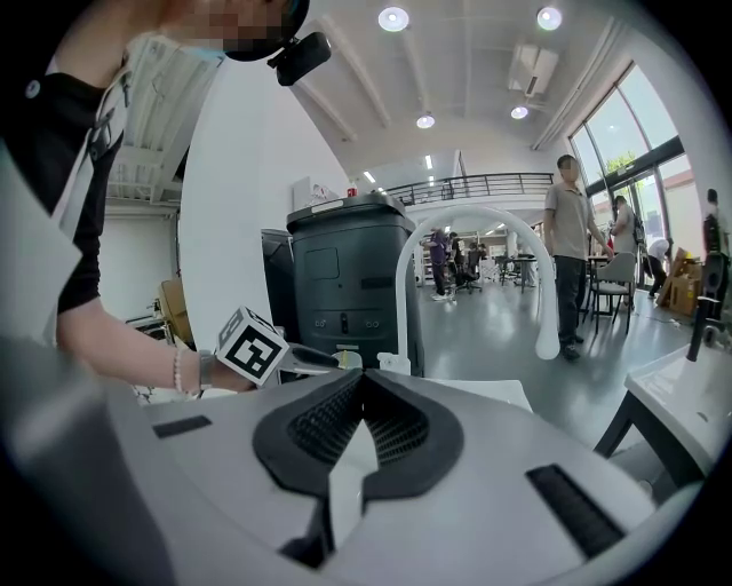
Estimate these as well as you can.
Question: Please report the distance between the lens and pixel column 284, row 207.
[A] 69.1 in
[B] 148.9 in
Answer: [A]

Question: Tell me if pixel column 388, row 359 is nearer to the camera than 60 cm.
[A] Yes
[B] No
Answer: [A]

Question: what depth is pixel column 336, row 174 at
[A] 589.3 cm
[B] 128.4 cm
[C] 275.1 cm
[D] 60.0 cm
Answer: [C]

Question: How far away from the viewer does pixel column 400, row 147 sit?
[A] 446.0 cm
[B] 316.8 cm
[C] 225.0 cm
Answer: [A]

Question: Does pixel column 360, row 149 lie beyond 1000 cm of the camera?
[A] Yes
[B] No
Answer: [B]

